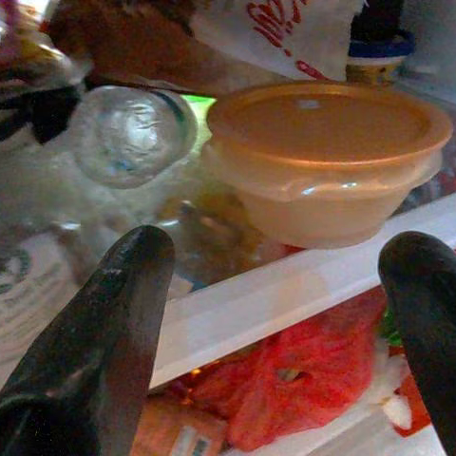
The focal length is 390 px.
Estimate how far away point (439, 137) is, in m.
0.175
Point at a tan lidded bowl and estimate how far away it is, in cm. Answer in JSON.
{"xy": [324, 157], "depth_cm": 15.7}
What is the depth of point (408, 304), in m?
0.089
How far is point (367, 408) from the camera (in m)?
0.305
